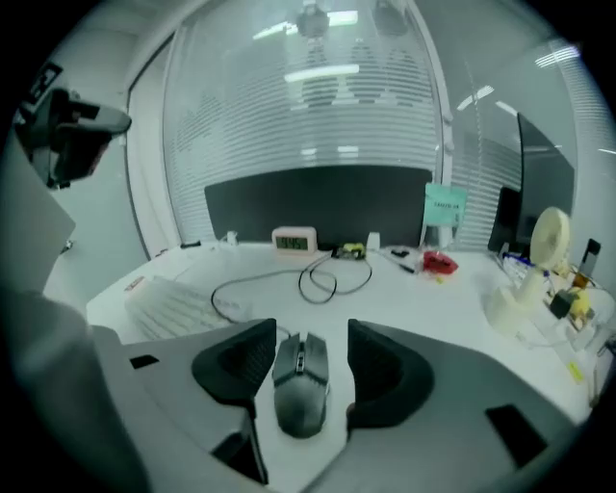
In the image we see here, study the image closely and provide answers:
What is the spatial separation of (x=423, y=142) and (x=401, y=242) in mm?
346

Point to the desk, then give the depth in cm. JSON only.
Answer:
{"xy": [423, 288], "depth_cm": 27.7}

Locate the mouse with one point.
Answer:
(301, 387)

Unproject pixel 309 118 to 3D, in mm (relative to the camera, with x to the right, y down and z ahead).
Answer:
(1, -429, 400)

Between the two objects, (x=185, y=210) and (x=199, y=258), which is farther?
(x=185, y=210)

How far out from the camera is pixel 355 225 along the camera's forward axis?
1.464ft

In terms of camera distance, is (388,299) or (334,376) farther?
(388,299)

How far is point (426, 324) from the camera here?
19.7 cm

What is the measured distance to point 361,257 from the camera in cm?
40.2

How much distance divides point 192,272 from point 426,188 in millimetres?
784

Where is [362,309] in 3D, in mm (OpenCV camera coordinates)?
(101, 121, 253)

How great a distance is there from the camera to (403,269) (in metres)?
0.348

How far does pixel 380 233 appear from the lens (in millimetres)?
436

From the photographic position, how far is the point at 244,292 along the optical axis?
0.320m

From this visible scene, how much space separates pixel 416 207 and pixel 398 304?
1.004 feet

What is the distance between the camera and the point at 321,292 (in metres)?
0.308

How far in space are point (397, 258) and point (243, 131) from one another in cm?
71.4

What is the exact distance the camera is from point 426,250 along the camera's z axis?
0.399 meters
